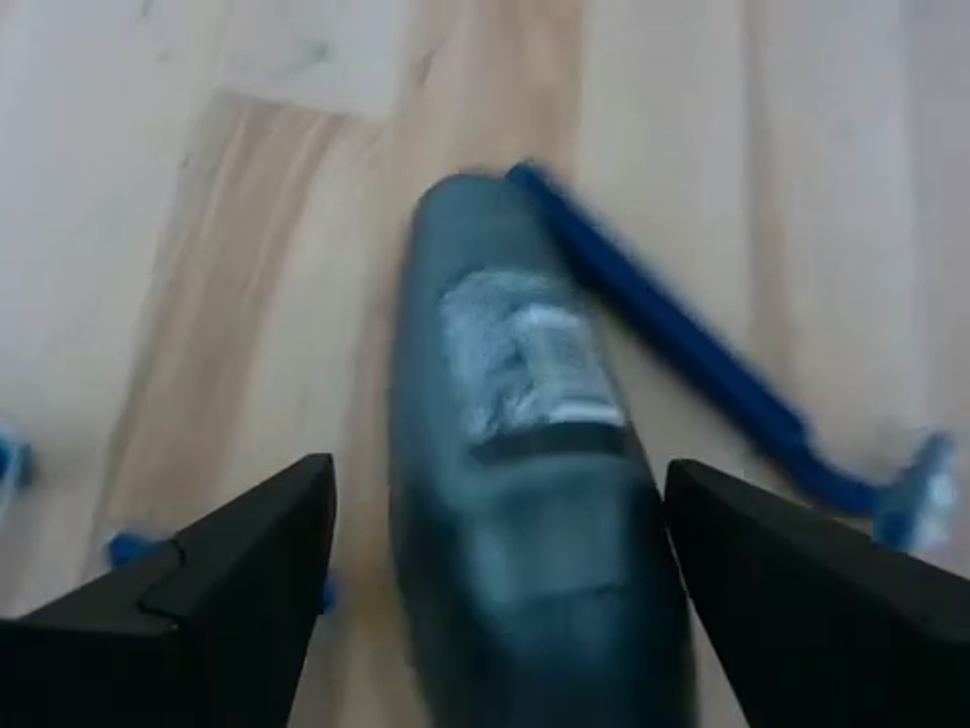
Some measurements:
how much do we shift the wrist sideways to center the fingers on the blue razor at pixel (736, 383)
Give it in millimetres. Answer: right by 52 millimetres
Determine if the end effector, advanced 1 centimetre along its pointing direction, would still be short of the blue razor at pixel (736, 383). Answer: yep
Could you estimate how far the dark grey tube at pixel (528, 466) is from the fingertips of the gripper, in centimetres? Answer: 1.4 centimetres
